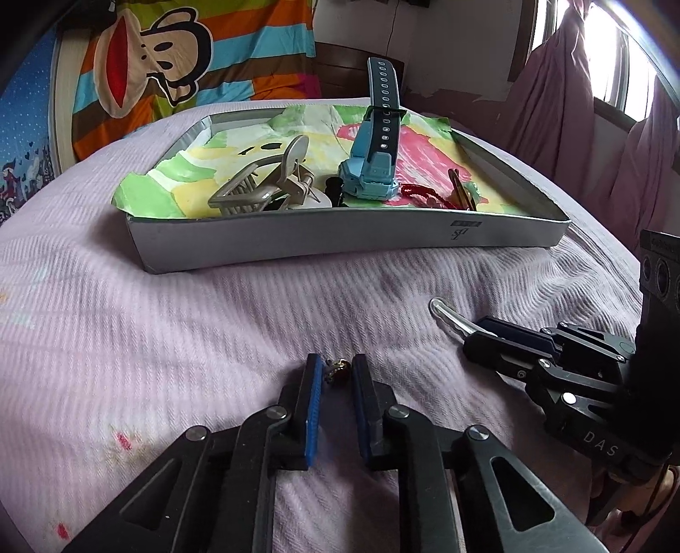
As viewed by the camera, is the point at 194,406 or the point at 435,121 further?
the point at 435,121

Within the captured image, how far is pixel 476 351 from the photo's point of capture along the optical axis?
11.8cm

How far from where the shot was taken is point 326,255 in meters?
0.14

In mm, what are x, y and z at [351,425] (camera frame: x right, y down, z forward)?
(6, 51, 95)

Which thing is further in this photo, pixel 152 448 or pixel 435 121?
pixel 435 121

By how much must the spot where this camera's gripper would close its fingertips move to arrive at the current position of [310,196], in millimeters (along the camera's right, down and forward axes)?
(-13, -88, 1)

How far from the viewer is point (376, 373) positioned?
10.9 cm

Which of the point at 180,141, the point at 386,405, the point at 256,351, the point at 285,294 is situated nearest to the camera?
the point at 386,405

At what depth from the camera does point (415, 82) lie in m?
1.24

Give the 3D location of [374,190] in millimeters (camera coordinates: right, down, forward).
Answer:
(26, -71, 166)

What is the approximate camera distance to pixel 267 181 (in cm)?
11.4

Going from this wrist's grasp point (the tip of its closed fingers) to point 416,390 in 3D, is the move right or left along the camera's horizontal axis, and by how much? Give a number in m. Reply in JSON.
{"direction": "right", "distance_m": 0.034}

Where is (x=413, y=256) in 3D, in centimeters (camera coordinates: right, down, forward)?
(4.5, -2.3, 14.6)

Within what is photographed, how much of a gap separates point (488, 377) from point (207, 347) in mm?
131

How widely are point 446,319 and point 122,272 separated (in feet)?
0.54

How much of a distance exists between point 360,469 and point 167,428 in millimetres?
69

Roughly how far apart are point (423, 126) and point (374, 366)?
34.3cm

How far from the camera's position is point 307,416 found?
0.08 meters

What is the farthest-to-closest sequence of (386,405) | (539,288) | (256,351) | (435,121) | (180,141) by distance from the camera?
(435,121) > (180,141) > (539,288) > (256,351) > (386,405)

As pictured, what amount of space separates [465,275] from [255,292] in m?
0.12

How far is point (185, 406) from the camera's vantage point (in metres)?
0.07

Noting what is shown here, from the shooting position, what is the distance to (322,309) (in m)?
0.12

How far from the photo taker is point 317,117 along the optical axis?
0.27m

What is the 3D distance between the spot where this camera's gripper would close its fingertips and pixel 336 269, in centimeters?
5.0

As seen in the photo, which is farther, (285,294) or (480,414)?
(285,294)

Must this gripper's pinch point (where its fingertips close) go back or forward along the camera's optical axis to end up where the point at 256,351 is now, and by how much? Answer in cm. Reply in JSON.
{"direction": "back", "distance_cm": 2.5}

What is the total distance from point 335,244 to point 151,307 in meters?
0.09
